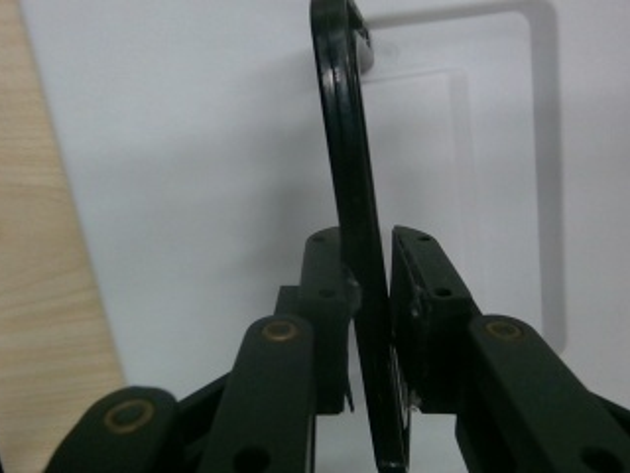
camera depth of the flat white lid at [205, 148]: 0.14 m
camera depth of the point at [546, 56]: 0.14 m
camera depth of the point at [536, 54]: 0.14 m
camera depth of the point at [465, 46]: 0.14 m
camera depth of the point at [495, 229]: 0.15 m
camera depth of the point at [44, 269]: 0.15 m
